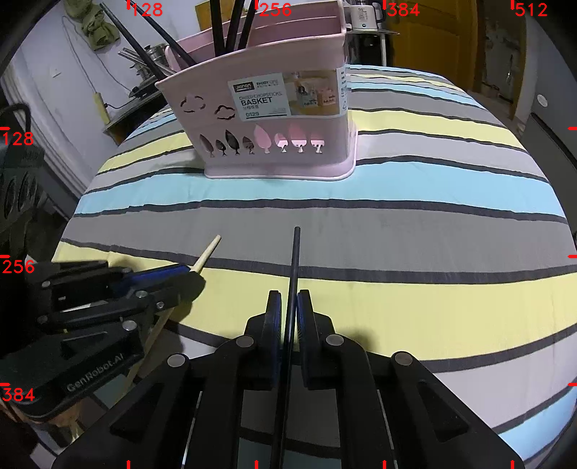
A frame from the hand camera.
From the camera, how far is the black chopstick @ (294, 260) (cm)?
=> 13.6 cm.
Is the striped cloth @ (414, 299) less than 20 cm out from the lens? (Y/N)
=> Y.
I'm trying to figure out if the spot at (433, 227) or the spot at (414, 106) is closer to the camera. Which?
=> The spot at (433, 227).
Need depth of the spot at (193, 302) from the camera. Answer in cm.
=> 13.7 cm.
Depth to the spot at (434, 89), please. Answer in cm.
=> 23.1 cm.
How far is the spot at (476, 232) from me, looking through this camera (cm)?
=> 11.3 cm.
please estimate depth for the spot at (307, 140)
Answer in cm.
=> 14.7 cm.
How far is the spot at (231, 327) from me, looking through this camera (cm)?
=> 12.4 cm.
